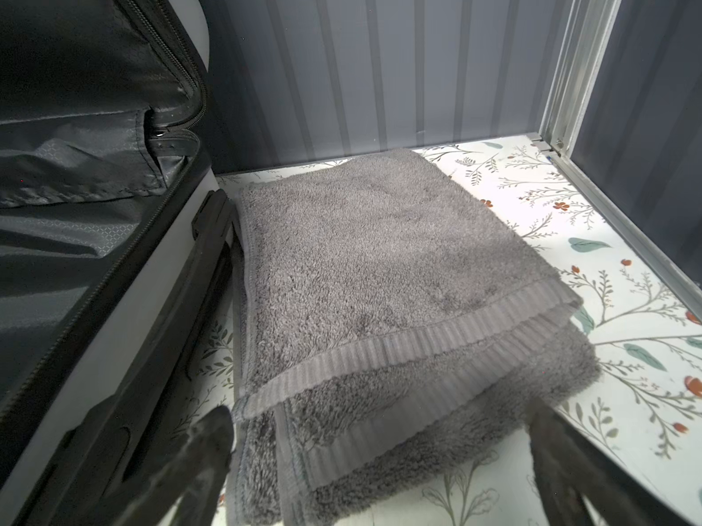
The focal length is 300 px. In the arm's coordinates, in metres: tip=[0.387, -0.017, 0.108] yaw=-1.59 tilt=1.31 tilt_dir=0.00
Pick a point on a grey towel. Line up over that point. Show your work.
Grey towel: pixel (408, 330)
Going straight down, the gripper lands at: (391, 485)
Gap right in the picture ≈ 0.014 m
Gap up in the picture ≈ 0.070 m
Picture right, in the arm's axes = (cos(yaw), sin(yaw)) = (cos(-1.59), sin(-1.59)) = (-0.019, -1.000)
Picture up, in the arm's axes = (-sin(yaw), cos(yaw)) = (1.000, -0.019)
Move = gap right × picture right + gap up × picture up = 0.014 × (-0.019, -1.000) + 0.070 × (1.000, -0.019) = (0.070, -0.015) m
Target = tip + move = (0.387, -0.017) + (0.070, -0.015) = (0.457, -0.032) m
Length of the move = √(0.070² + (-0.015)²) = 0.072 m
Lined up to begin with (within 0.02 m)? 0.072 ≥ 0.02, so no
